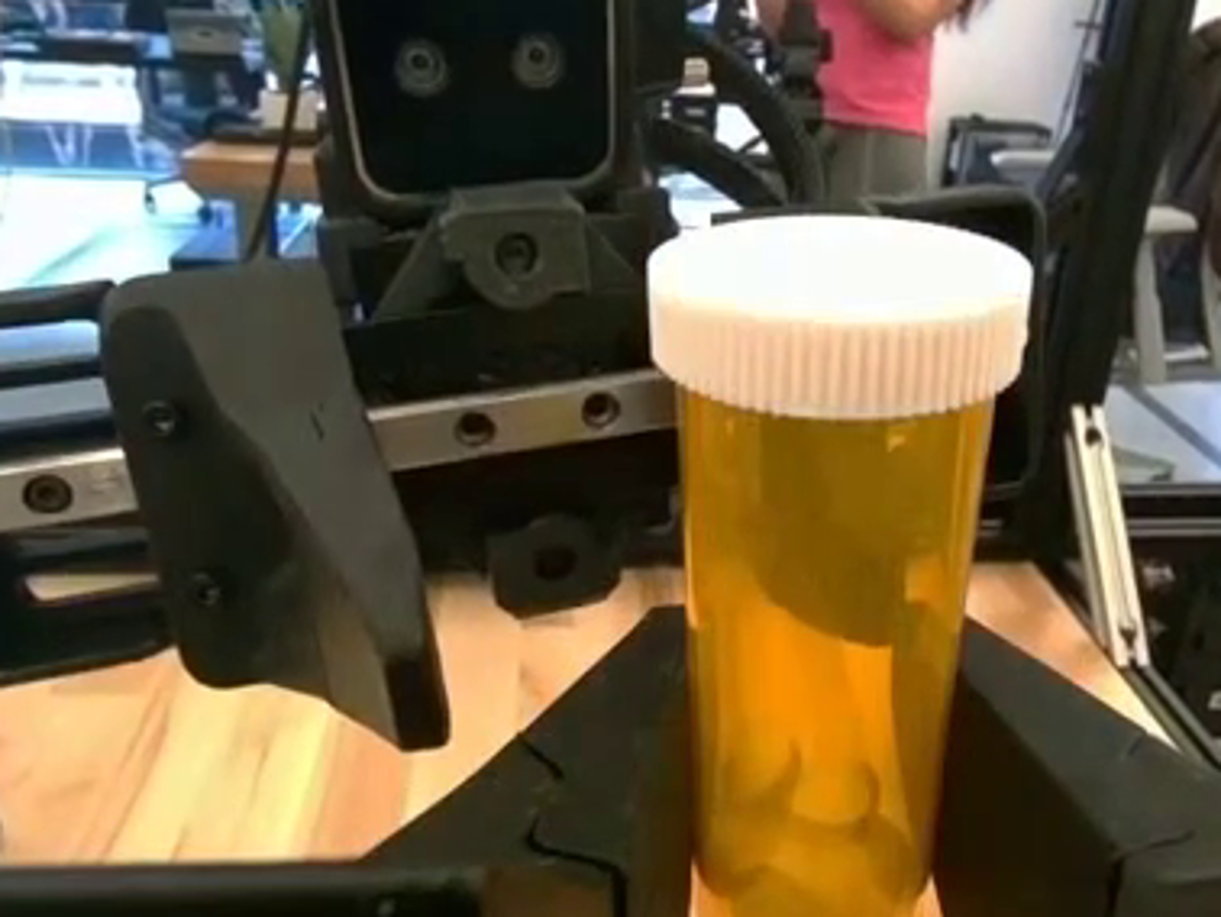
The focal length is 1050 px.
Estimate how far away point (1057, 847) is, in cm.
6.7
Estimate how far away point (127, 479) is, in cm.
15.1
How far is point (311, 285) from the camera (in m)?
0.139
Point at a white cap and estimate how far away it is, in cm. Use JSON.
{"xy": [831, 318], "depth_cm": 6.8}
